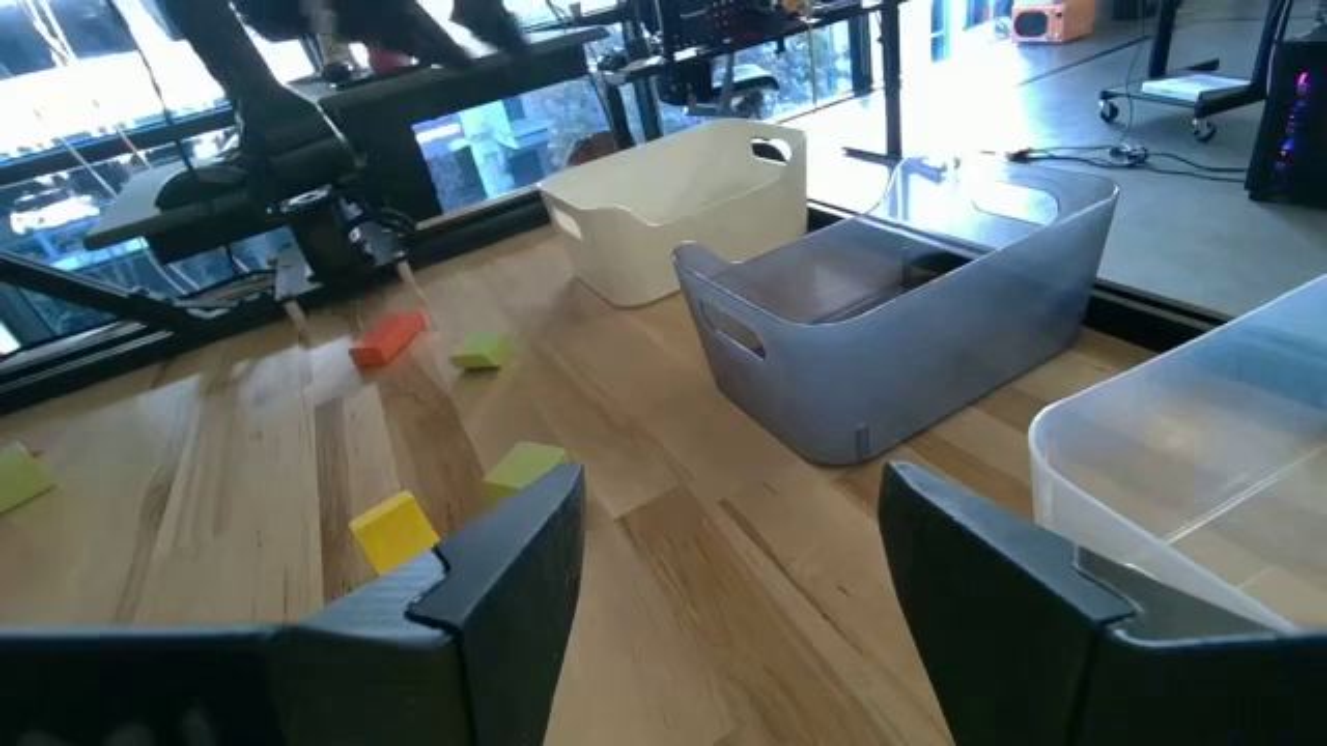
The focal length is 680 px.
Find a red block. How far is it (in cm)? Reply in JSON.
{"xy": [380, 345], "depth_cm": 51.3}
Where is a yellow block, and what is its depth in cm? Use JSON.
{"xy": [394, 531], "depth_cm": 30.6}
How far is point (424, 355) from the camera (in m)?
0.514
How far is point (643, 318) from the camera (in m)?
0.493
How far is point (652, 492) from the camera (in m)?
0.331
